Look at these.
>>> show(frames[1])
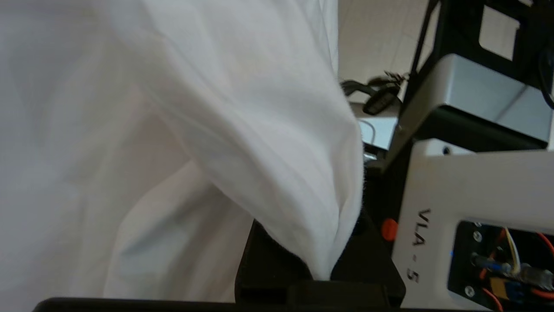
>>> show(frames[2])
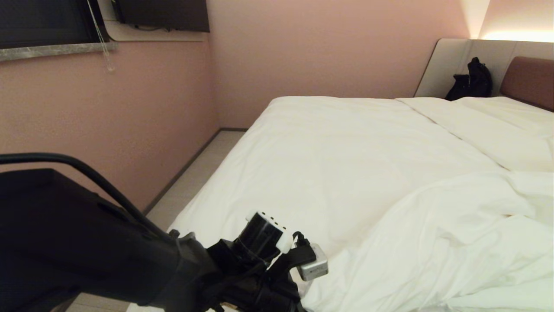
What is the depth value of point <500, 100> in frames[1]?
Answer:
284 millimeters
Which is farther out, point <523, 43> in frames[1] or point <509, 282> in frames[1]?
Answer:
point <523, 43> in frames[1]
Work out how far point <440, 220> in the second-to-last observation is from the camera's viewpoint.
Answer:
228 millimeters
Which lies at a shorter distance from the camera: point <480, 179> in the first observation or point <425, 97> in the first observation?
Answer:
point <480, 179> in the first observation
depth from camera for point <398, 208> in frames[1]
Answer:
274 millimeters
